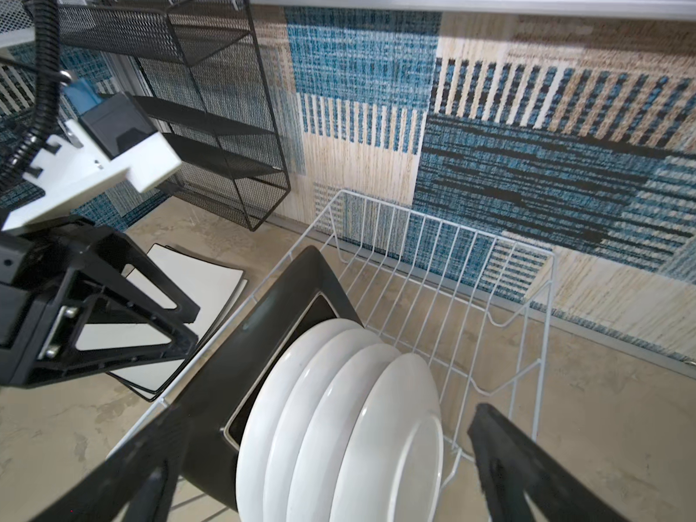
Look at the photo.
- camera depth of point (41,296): 13.3cm
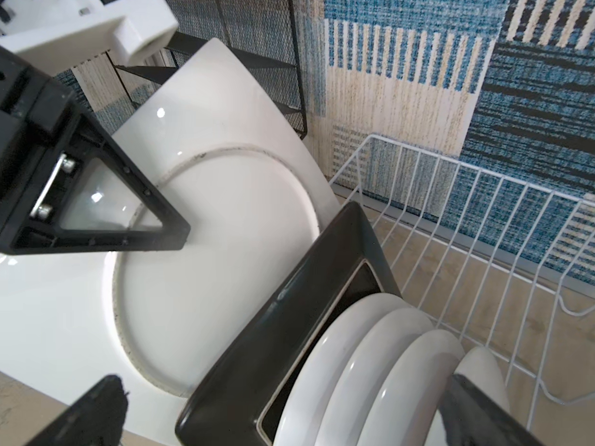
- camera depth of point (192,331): 20.7cm
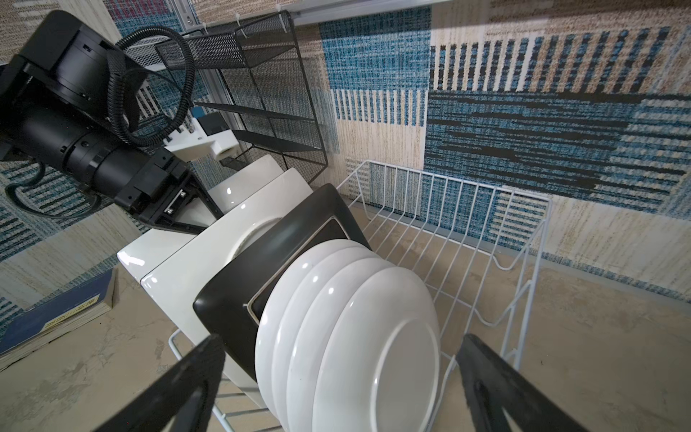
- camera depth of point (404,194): 55.6cm
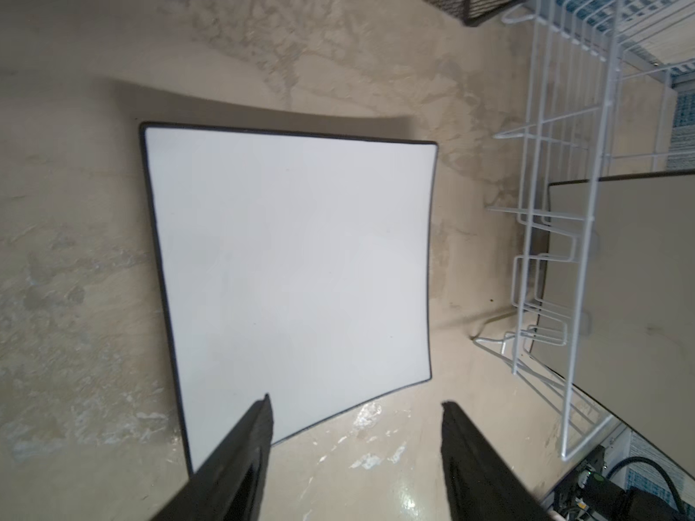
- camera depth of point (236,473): 6.9cm
